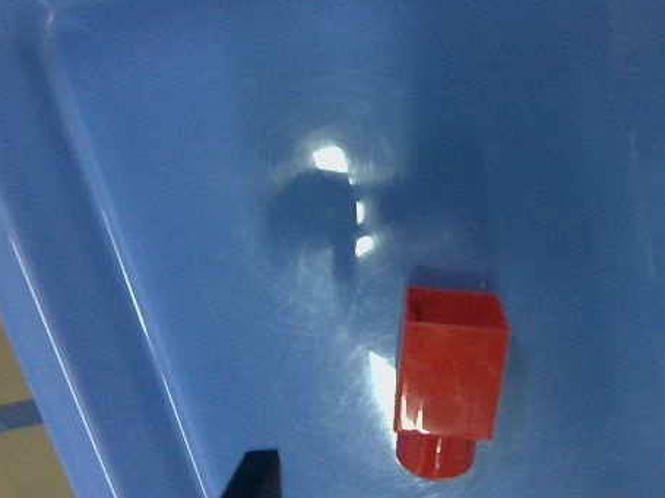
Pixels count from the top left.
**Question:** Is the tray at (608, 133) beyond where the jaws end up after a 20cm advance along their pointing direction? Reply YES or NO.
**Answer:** NO

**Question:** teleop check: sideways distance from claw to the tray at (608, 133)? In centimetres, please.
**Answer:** right: 4.8cm

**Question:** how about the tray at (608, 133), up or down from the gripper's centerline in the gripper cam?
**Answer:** up

